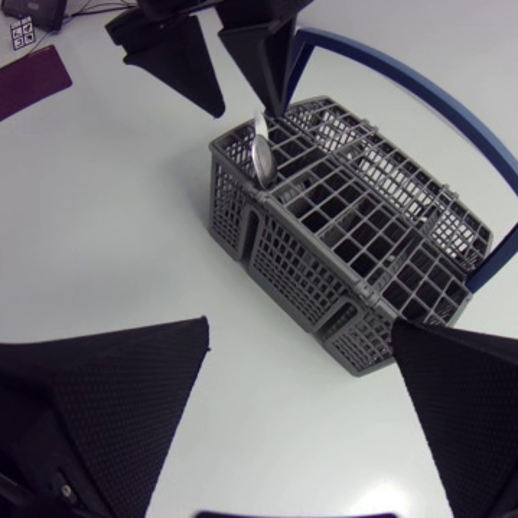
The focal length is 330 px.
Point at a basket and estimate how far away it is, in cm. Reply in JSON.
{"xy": [361, 243], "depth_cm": 23.3}
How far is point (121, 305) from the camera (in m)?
0.265
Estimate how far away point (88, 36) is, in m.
0.503
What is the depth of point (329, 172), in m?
0.252
